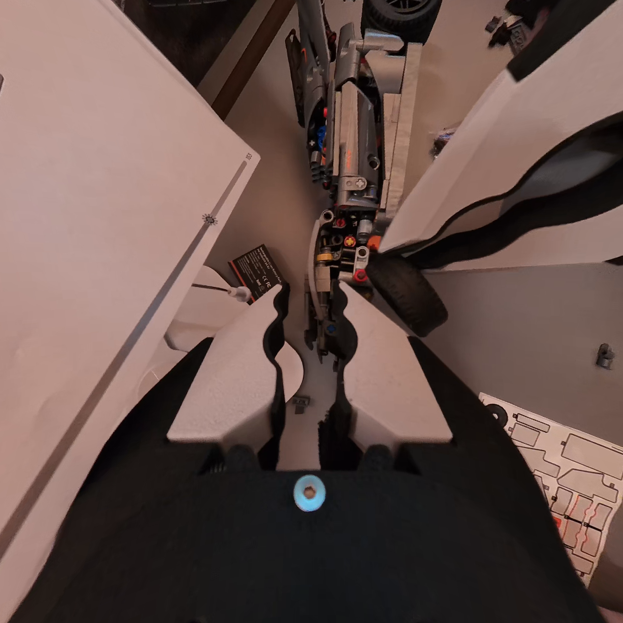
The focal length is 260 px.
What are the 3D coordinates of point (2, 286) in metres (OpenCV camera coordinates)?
(-0.073, -0.006, 0.062)

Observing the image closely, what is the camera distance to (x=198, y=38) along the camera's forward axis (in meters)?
0.248

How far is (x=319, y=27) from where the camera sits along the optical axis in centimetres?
15.5

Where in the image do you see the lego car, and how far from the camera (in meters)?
(354, 162), 0.143 meters

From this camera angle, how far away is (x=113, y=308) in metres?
0.072

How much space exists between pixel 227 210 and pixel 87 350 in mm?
82

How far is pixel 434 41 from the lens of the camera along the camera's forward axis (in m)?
0.269

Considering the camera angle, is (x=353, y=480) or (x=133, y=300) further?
(x=133, y=300)

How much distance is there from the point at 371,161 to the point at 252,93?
0.212 meters

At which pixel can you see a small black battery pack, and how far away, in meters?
(258, 271), 0.253 meters

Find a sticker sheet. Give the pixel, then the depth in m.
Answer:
[569, 472], 0.245 m

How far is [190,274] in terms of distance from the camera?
94mm

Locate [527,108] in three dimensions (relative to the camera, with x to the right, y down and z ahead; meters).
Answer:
(0.052, -0.048, 0.062)

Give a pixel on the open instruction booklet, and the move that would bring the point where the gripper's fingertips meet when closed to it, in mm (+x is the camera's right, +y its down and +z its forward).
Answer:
(101, 209), offset (-69, -18, -66)

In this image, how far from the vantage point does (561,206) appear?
0.080m

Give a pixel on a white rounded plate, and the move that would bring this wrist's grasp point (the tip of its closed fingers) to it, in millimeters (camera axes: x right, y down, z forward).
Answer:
[199,317], offset (-112, 21, 109)

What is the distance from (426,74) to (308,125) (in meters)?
0.185

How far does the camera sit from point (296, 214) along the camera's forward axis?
0.873 feet

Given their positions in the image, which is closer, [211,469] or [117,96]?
[211,469]

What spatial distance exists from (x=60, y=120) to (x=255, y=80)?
0.846 feet

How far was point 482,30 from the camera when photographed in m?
0.268

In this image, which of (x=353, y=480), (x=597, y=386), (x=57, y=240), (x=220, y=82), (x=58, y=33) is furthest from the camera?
(x=220, y=82)

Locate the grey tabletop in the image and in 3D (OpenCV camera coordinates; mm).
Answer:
(505, 320), at (189, 9, 254)
